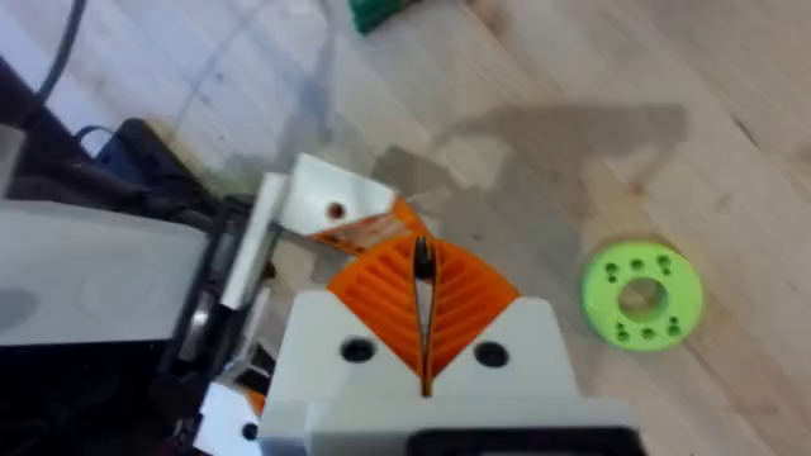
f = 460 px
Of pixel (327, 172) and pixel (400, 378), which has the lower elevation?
Pixel (327, 172)
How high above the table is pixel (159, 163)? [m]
About 0.021 m
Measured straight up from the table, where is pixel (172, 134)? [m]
About 0.000 m
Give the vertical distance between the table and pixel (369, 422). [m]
About 0.332 m
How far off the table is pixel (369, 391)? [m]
About 0.322 m
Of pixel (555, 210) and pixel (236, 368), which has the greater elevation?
Pixel (236, 368)
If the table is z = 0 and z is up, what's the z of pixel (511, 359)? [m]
About 0.309 m
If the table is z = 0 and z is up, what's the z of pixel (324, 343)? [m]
About 0.313 m
